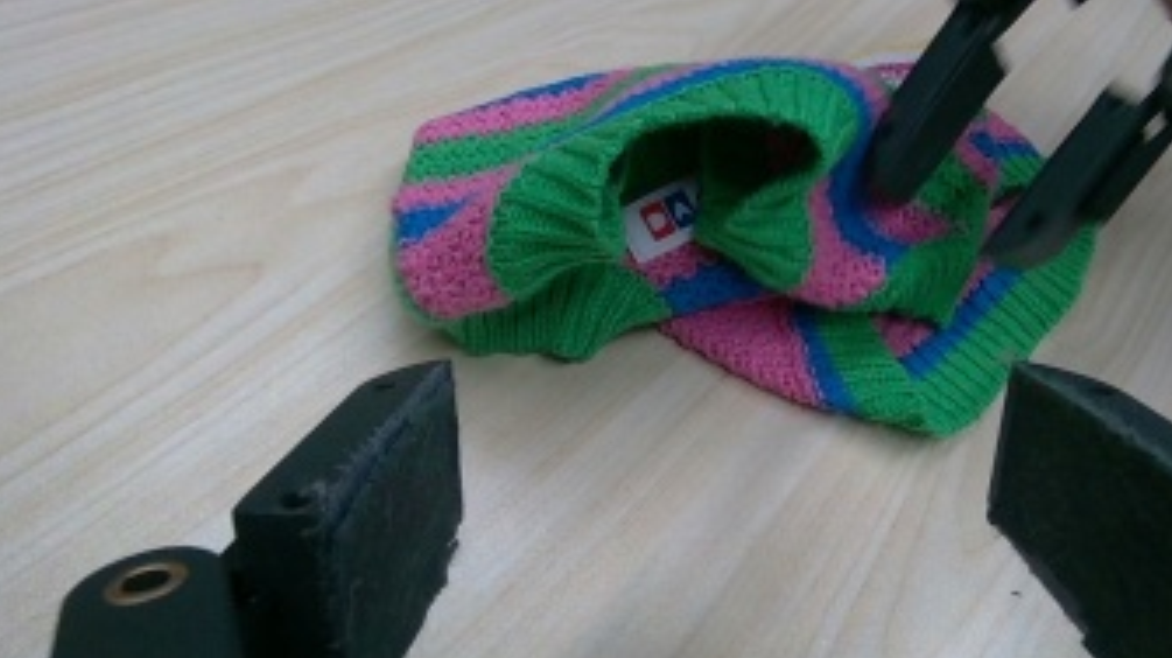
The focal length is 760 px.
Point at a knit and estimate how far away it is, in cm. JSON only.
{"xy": [823, 288], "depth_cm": 17.8}
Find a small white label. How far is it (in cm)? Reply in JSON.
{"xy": [662, 211], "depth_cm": 18.1}
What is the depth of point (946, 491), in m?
0.179
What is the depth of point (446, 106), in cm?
23.1
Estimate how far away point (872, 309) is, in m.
0.188
